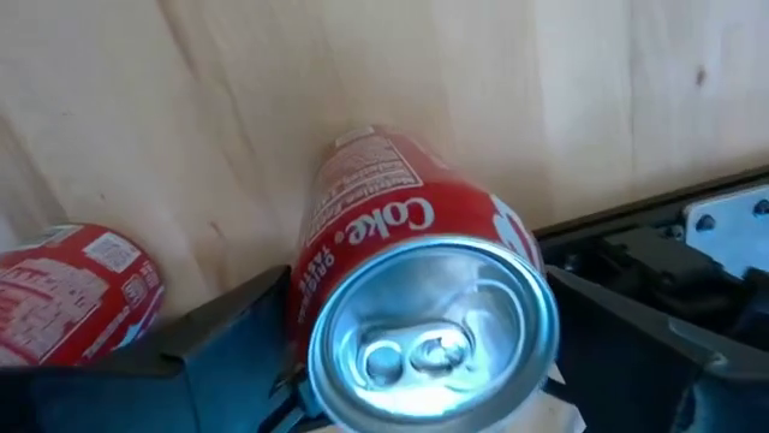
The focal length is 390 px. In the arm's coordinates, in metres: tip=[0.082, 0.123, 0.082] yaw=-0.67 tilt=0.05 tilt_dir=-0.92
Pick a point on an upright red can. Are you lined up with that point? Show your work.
Upright red can: at (423, 315)
Going straight down, the gripper lands at: (422, 283)
Offset right in the picture ≈ -0.004 m
Offset up in the picture ≈ 0.008 m, after correcting for the viewing angle (in raw pixels, the point is below the landing spot)
Picture right, in the arm's axes = (cos(yaw), sin(yaw)) = (cos(-0.67), sin(-0.67)) = (0.784, -0.621)
Picture up, in the arm's axes = (-sin(yaw), cos(yaw)) = (0.621, 0.784)
Move = offset right · picture right + offset up · picture up = -0.004 · (0.784, -0.621) + 0.008 · (0.621, 0.784) = (0.002, 0.009) m
New position = tip + move = (0.082, 0.123) + (0.002, 0.009) = (0.084, 0.132) m
Distance to move = √(0.002² + 0.009²) = 0.009 m
Lined up (within 0.02 m)? 0.009 < 0.02, so yes
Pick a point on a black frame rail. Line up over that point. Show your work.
Black frame rail: at (613, 220)
Going straight down, the gripper lands at: (422, 283)
Offset right in the picture ≈ 0.111 m
Offset up in the picture ≈ -0.016 m, after correcting for the viewing angle (in raw pixels, the point is above the landing spot)
Picture right, in the arm's axes = (cos(yaw), sin(yaw)) = (cos(-0.67), sin(-0.67)) = (0.784, -0.621)
Picture up, in the arm's axes = (-sin(yaw), cos(yaw)) = (0.621, 0.784)
Move = offset right · picture right + offset up · picture up = 0.111 · (0.784, -0.621) + (-0.016) · (0.621, 0.784) = (0.077, -0.081) m
New position = tip + move = (0.082, 0.123) + (0.077, -0.081) = (0.159, 0.042) m
Distance to move = √(0.077² + (-0.081)²) = 0.112 m
Lined up before the move (within 0.02 m)? 0.112 ≥ 0.02, so no
